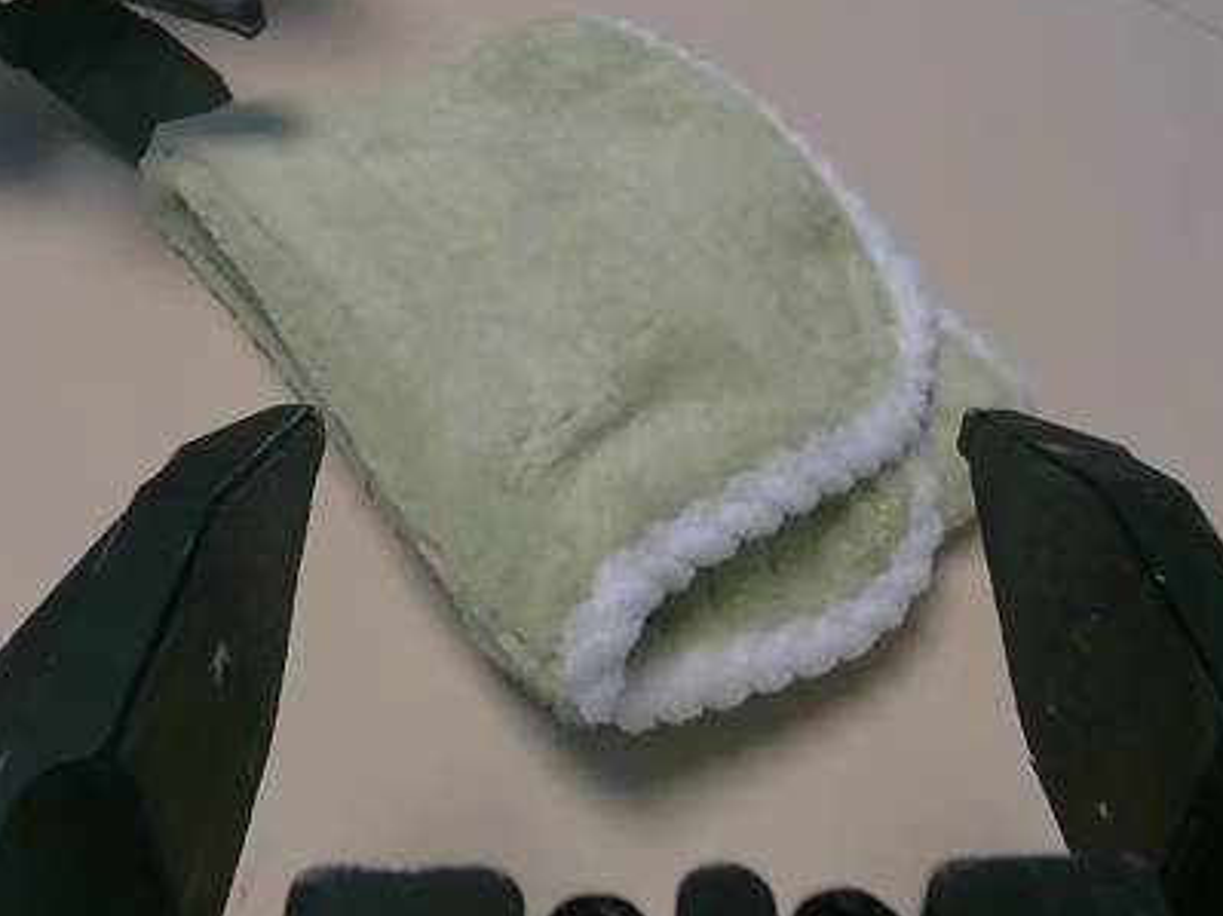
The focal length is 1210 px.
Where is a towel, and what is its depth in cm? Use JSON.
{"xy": [626, 359], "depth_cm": 20.6}
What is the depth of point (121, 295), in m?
0.260
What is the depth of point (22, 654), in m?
0.081
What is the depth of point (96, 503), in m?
0.220
